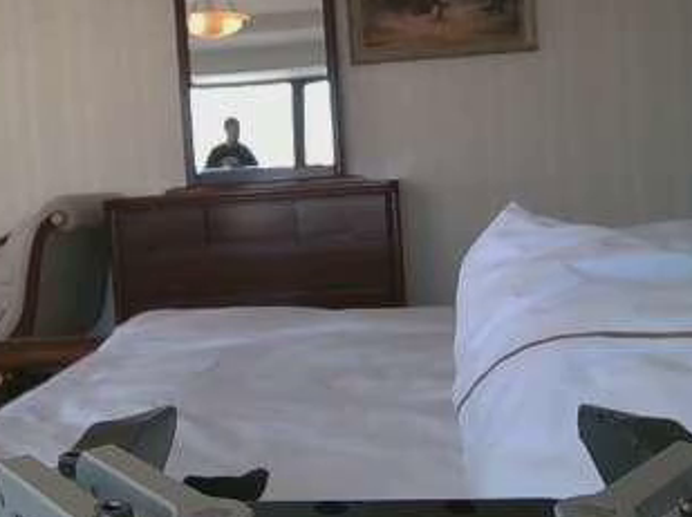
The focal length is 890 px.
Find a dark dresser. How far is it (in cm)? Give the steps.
Location: (298, 242)
Opposite edges: (113, 256), (399, 240)
Apparent size = sqrt((399 - 113)**2 + (256 - 240)**2) = 286 px
Actual size ~ 112.0 cm
Distance = focal length * actual size / apparent size = 890 * 112.0 / 286 = 348.5 cm
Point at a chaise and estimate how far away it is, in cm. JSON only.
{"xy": [10, 305], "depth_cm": 329.8}
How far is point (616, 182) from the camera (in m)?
3.735
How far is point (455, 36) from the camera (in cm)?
375.3
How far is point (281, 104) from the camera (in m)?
3.808
